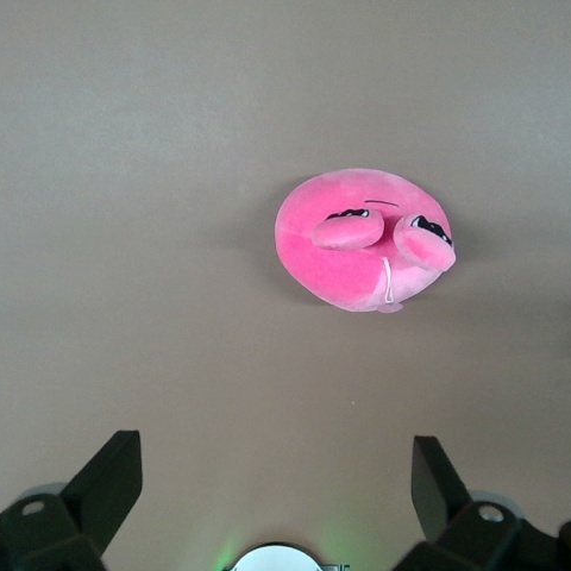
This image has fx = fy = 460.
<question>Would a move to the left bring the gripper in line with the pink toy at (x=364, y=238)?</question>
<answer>no</answer>
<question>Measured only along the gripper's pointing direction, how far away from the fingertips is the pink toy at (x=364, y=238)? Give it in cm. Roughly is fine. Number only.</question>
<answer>22</answer>
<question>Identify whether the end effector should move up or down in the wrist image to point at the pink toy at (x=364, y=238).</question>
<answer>up</answer>
